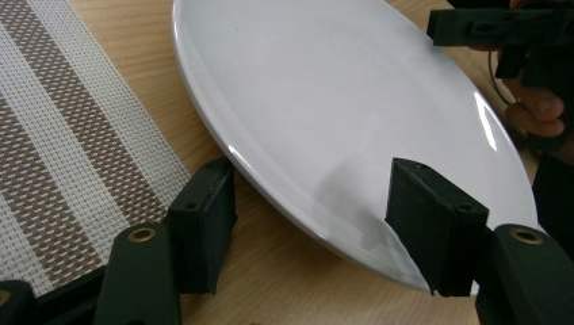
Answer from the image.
The nearer to the camera, of the surface at (267, 278) and the surface at (470, 198), is the surface at (470, 198).
The direct distance between the surface at (30, 103) and the surface at (87, 54) works out to 3.1 centimeters.
In camera coordinates, the surface at (87, 54) has a depth of 11.6 centimeters.
Given the surface at (30, 103) and the surface at (479, 160), the farther one from the lens is the surface at (479, 160).
From the look of it, the surface at (312, 241) is 12.1 centimeters from the camera.
The image puts the surface at (267, 262) at a depth of 10.8 centimeters.
